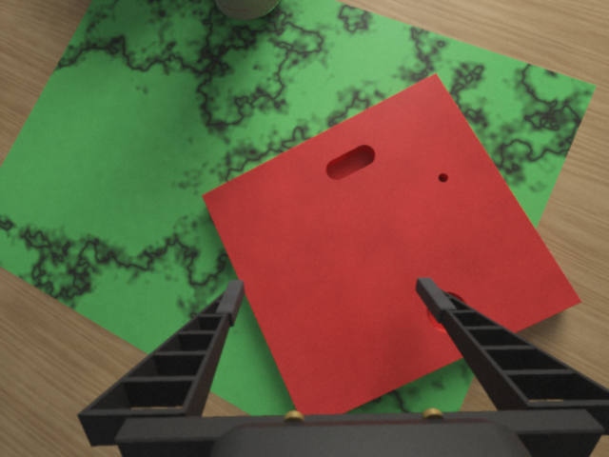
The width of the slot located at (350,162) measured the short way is 0.014 m.
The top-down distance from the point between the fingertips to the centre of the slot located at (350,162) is 0.074 m.
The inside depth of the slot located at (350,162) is 0.010 m.
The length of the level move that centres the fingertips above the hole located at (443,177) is 0.091 m.
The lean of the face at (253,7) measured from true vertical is 0°.
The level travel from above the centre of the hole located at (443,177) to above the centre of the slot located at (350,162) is 0.056 m.
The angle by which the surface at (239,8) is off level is 90°.
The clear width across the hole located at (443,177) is 0.006 m.
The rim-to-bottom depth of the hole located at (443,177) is 0.006 m.
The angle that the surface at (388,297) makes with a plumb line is 90°.
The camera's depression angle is 81°.
